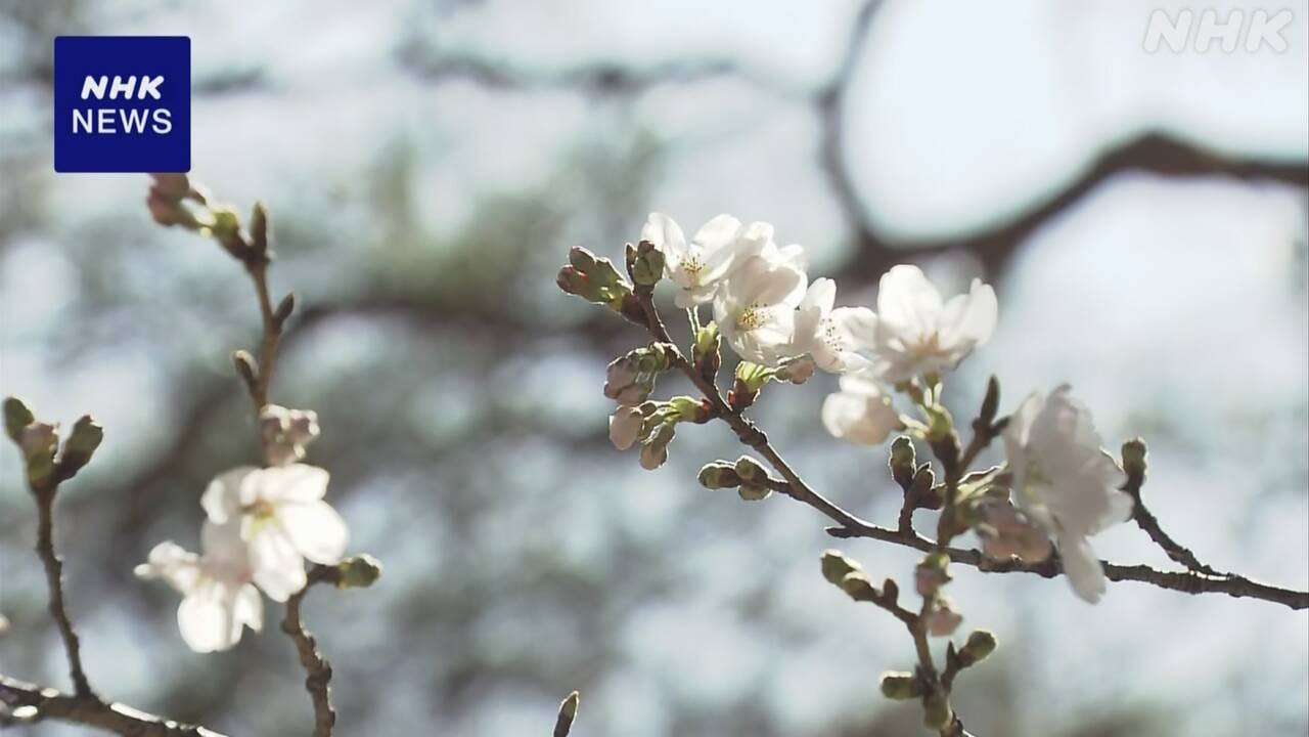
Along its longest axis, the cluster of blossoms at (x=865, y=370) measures 12 cm.
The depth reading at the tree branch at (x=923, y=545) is 38 cm.
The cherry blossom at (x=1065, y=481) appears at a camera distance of 34 cm.
